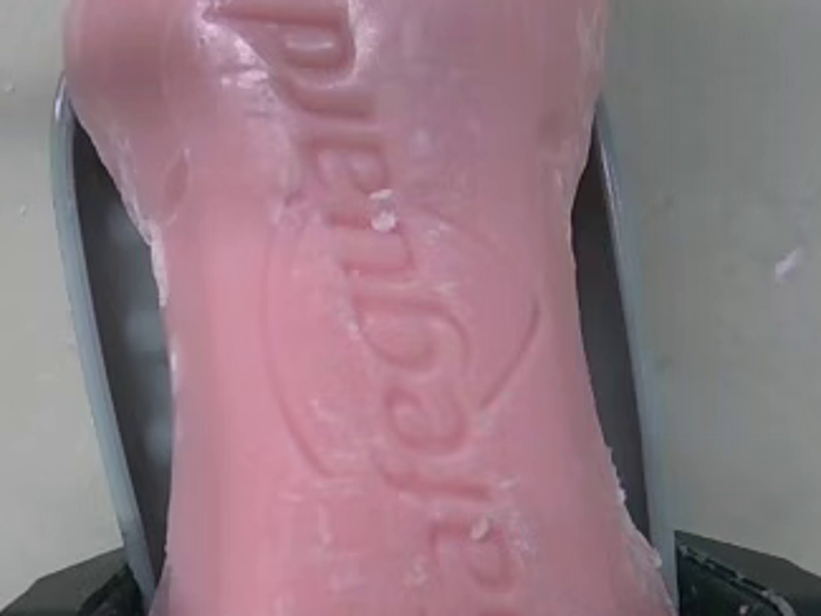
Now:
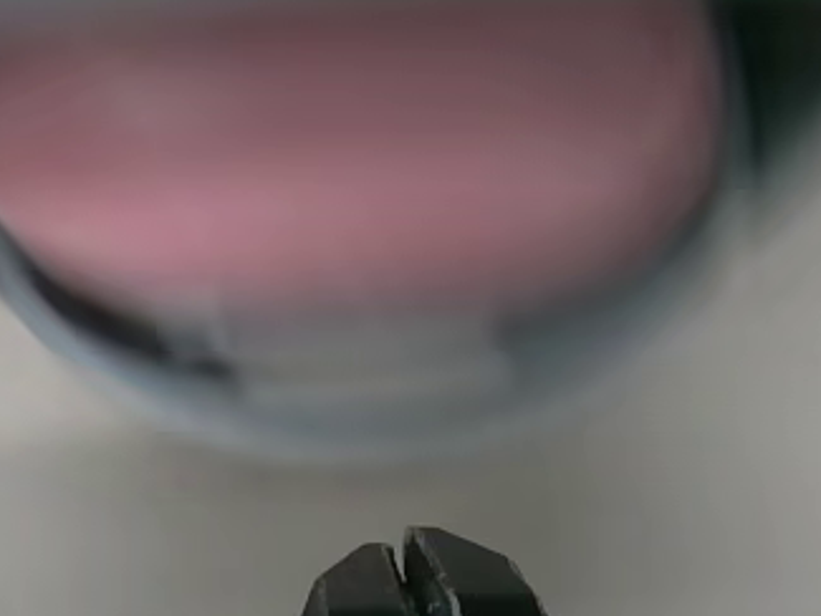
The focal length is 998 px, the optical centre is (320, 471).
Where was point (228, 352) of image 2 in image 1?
moved
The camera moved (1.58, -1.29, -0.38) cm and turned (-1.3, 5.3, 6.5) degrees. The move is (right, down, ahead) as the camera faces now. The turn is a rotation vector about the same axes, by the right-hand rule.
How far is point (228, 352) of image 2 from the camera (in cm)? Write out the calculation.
Match in image 1: it moved, so can't triangulate
Depth ≈ 11.3 cm
